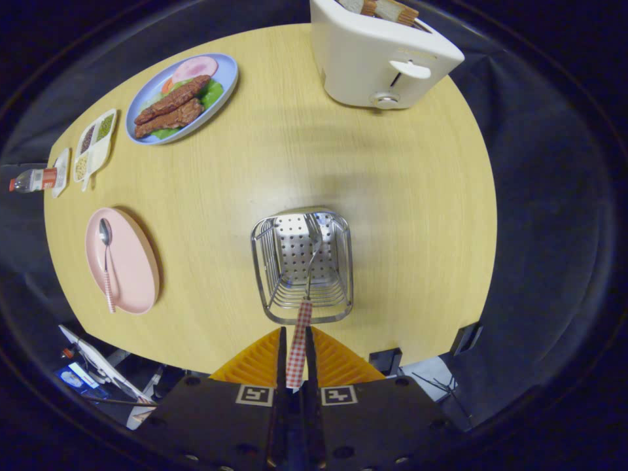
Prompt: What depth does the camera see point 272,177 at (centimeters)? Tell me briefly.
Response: Measured from the camera, point 272,177 is 25cm away.

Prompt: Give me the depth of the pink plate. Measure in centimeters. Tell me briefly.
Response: From where the picture was taken, the pink plate is about 26cm away.

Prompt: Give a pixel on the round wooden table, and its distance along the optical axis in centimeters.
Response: 372,196, 26cm

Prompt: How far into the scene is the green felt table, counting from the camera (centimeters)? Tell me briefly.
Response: I can't see the green felt table here.

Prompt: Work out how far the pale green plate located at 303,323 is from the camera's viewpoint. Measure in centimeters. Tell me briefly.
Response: No pale green plate in view, so I can't say.

